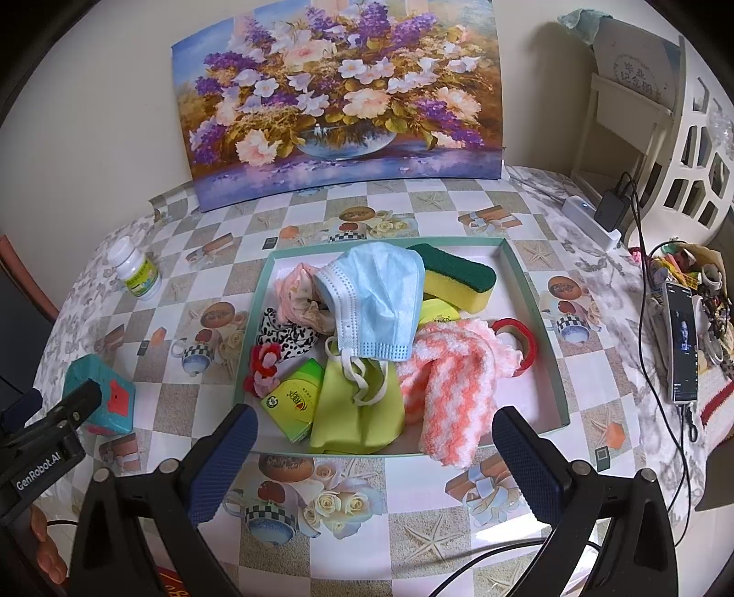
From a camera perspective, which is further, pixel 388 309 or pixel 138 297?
pixel 138 297

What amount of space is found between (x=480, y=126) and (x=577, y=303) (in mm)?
346

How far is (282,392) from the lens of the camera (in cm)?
23.2

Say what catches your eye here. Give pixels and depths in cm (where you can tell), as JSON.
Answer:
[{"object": "lime cloth", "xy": [358, 413], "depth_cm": 23.3}, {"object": "blue face mask", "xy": [381, 299], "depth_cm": 18.0}, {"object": "red tape roll", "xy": [522, 336], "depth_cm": 25.8}, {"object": "phone", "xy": [684, 340]}, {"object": "pink scrunchie", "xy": [298, 294], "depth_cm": 24.9}, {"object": "leopard scrunchie", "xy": [285, 335], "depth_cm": 26.2}]

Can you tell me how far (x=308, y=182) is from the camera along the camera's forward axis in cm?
45.7

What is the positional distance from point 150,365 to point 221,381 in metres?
0.134

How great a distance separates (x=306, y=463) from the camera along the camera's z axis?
8.77 inches

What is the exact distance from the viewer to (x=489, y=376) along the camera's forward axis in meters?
0.187

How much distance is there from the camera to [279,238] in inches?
15.37

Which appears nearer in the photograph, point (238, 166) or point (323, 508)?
point (323, 508)

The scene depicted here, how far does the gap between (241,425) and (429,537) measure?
0.625ft

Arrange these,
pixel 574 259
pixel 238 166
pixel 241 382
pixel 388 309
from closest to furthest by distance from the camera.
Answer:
pixel 388 309 < pixel 241 382 < pixel 574 259 < pixel 238 166

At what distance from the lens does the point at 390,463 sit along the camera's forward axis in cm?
21.9

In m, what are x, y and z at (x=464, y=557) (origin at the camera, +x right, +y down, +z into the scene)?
(0.076, 0.194, 0.164)

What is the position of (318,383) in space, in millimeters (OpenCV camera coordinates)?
(-46, 51, 235)

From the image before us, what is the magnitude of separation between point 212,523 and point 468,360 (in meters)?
0.280

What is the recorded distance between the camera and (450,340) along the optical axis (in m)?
0.202

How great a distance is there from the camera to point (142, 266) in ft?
1.050
